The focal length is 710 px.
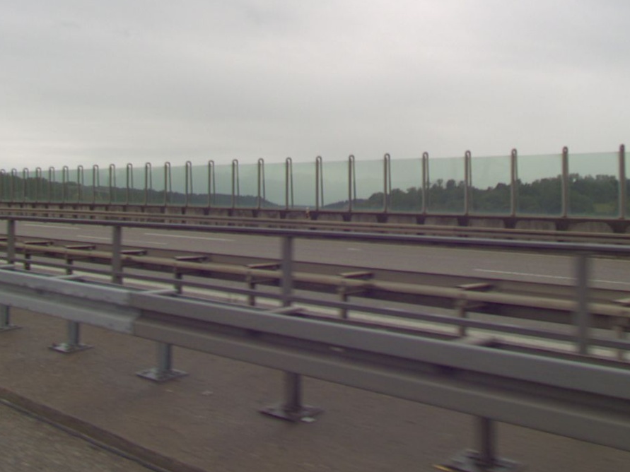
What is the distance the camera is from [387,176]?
3062cm

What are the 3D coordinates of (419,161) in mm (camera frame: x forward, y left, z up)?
(29352, -4387, 3072)

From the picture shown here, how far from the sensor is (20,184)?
53422 millimetres

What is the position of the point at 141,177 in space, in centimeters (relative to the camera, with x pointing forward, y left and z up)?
(4301, 1060, 350)

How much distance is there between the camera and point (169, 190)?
41432 mm

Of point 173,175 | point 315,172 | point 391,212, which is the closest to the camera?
point 391,212

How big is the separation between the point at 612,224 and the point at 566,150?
3.07m

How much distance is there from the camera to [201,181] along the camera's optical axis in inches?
1523

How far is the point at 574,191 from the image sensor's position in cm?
2482

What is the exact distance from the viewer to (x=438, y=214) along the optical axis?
28604 millimetres

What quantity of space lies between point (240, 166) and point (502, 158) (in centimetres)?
1479

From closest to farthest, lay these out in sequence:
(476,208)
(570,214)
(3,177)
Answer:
(570,214), (476,208), (3,177)

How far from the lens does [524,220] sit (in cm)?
2607

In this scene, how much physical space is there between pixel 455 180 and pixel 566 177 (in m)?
4.52

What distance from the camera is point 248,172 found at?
36.2 m

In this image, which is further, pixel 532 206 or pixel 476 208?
pixel 476 208

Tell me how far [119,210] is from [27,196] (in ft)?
43.5

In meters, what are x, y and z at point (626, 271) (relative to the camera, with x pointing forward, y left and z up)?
(17.38, -7.65, -0.83)

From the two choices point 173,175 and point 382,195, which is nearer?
point 382,195

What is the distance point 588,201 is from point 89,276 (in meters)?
17.8

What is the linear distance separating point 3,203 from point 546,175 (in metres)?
44.4

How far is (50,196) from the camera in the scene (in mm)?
50460

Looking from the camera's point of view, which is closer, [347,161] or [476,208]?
[476,208]
